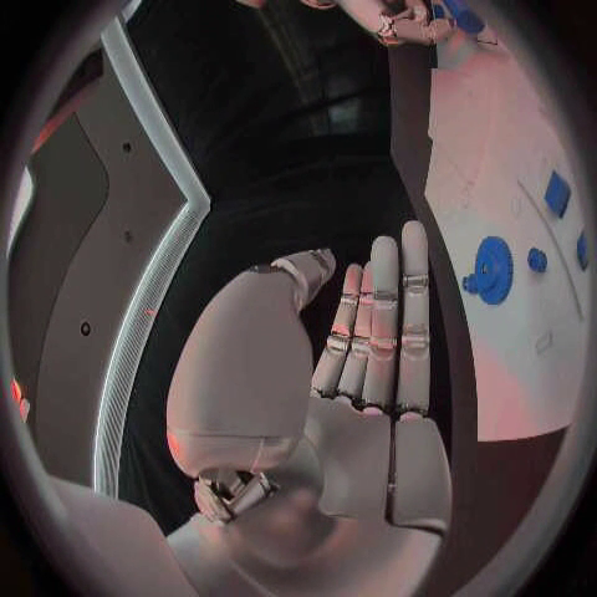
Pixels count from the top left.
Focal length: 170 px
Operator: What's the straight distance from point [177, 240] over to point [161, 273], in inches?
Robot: 10.9 inches
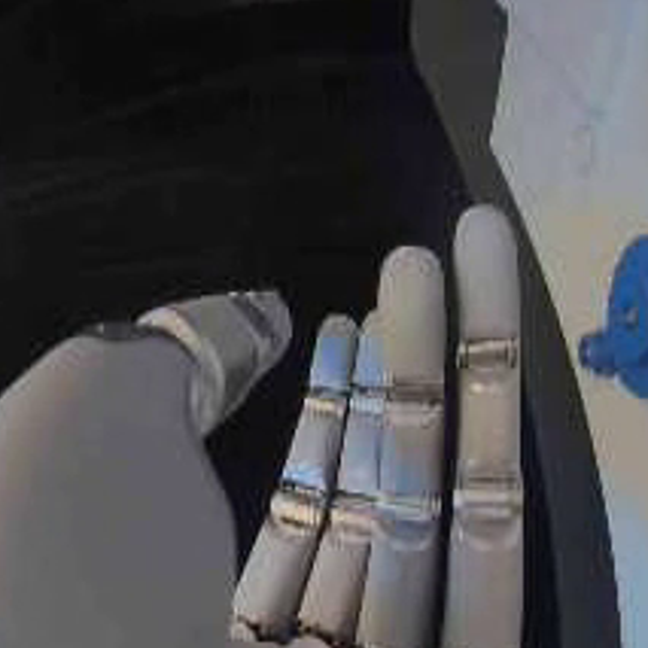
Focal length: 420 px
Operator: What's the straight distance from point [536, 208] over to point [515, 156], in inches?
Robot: 2.1 inches
